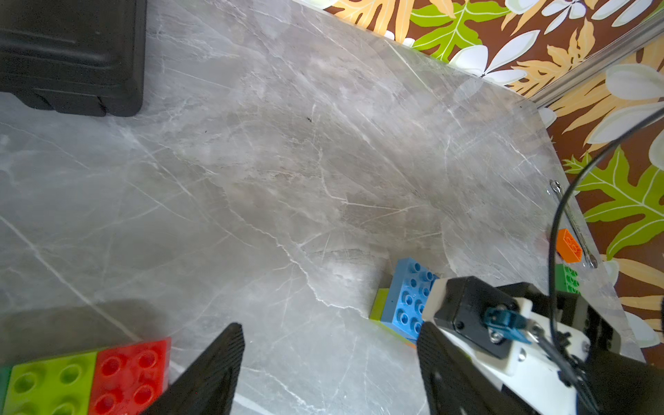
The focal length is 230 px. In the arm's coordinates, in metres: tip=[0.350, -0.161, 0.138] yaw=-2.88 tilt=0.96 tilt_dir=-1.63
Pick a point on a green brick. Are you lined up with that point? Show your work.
Green brick: at (54, 379)
Where the gripper would land if lowered straight down: (270, 325)
Error right in the image ≈ -0.114 m
Error up in the image ≈ -0.020 m
Image right, in the arm's axes = (cos(yaw), sin(yaw)) = (cos(-2.88), sin(-2.88)) = (-0.966, -0.259)
Image up, in the arm's axes = (-sin(yaw), cos(yaw)) = (0.259, -0.966)
Move = error right * image right + error up * image up = -0.114 * (-0.966, -0.259) + (-0.020) * (0.259, -0.966) = (0.105, 0.049) m
New position = tip + move = (0.350, -0.161) + (0.105, 0.049) = (0.455, -0.112) m
Distance to move = sqrt(0.105^2 + 0.049^2) = 0.116 m
Lined up (within 0.02 m)? 0.116 >= 0.02, so no
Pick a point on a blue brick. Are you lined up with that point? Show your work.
Blue brick: at (413, 278)
Where the gripper would land if lowered straight down: (270, 325)
Error right in the image ≈ 0.125 m
Error up in the image ≈ 0.037 m
Image right, in the arm's axes = (cos(yaw), sin(yaw)) = (cos(-2.88), sin(-2.88)) = (-0.966, -0.259)
Image up, in the arm's axes = (-sin(yaw), cos(yaw)) = (0.259, -0.966)
Move = error right * image right + error up * image up = 0.125 * (-0.966, -0.259) + 0.037 * (0.259, -0.966) = (-0.111, -0.068) m
New position = tip + move = (0.350, -0.161) + (-0.111, -0.068) = (0.239, -0.229) m
Distance to move = sqrt((-0.111)^2 + (-0.068)^2) = 0.130 m
Lined up (within 0.02 m)? 0.130 >= 0.02, so no
